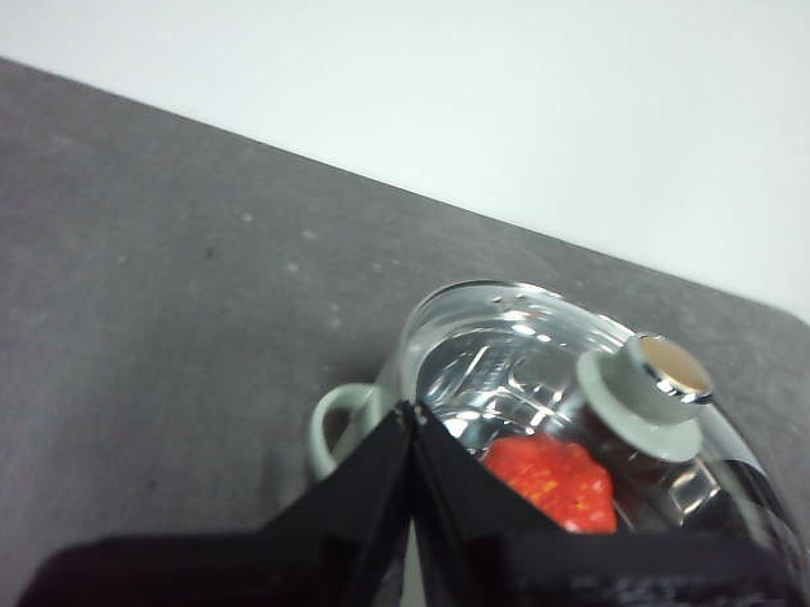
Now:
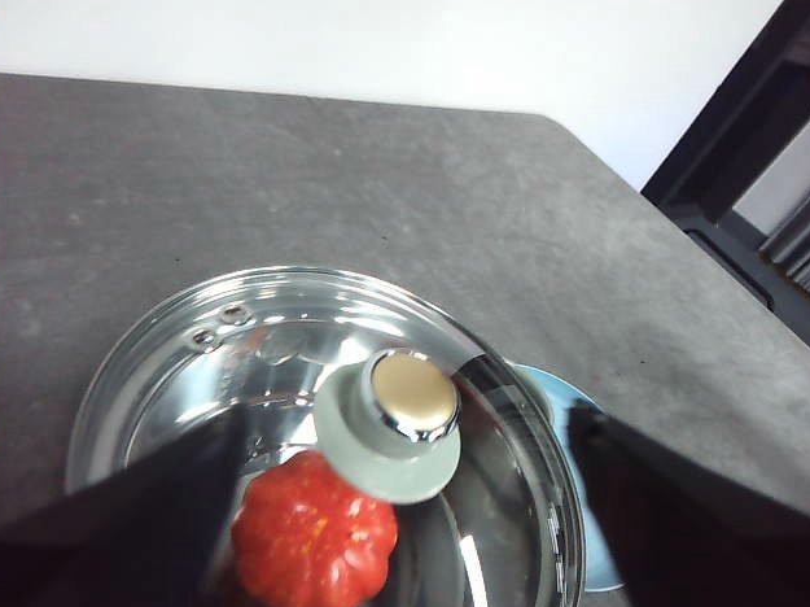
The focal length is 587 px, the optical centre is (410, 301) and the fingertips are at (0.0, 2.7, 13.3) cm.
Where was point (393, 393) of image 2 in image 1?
[656, 358]
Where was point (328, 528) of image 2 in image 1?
[557, 489]
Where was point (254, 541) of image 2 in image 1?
[494, 474]
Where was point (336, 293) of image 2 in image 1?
[589, 335]
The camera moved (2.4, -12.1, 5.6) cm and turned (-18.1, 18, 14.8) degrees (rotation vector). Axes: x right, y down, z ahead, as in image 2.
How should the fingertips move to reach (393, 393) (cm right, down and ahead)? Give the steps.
Match in image 1: (656, 358)
Lens distortion: small
Corrected for the turn = (656, 358) rotated by (18.1, -18, -14.8) degrees = (446, 134)
Disparity in y = 134 - 393 = -259 px
Pixels from centre = 134 - 301 = -167 px
Depth = (focal length × move down - pixels from centre × move ahead) / disparity = (587 × (-12.1) - (-167) × 5.6) / (-259) = (-7102.7 - (-935.2)) / (-259) = -6167.5 / (-259) = 23.8 cm
Right of the camera = (x - centre x) × depth / focal length = (393 - 410) × 23.8 / 587 = -0.7 cm
Down from the camera = (y - centre y) × depth / focal length = (393 - 301) × 23.8 / 587 = 3.7 cm
Offset = (right, down, depth) - fingertips = (-0.7, 3.7, 23.8) - (0.0, 2.7, 13.3) = (-0.7, 1.0, 10.5) cm
Would closing now pinch that exact spot? no
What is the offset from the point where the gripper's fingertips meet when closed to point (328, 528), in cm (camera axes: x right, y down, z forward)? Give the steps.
Match in image 1: (557, 489)
Lens distortion: small
Corrected for the turn = (557, 489) rotated by (18.1, -18, -14.8) degrees = (385, 278)
Disparity in y = 278 - 528 = -250 px
Pixels from centre = 278 - 301 = -23 px
Depth = (focal length × move down - pixels from centre × move ahead) / disparity = (587 × (-12.1) - (-23) × 5.6) / (-250) = (-7102.7 - (-128.8)) / (-250) = -6973.9 / (-250) = 27.9 cm
Right of the camera = (x - centre x) × depth / focal length = (328 - 410) × 27.9 / 587 = -3.9 cm
Down from the camera = (y - centre y) × depth / focal length = (528 - 301) × 27.9 / 587 = 10.8 cm
Offset = (right, down, depth) - fingertips = (-3.9, 10.8, 27.9) - (0.0, 2.7, 13.3) = (-3.9, 8.1, 14.6) cm
Would closing now pinch that exact spot? no
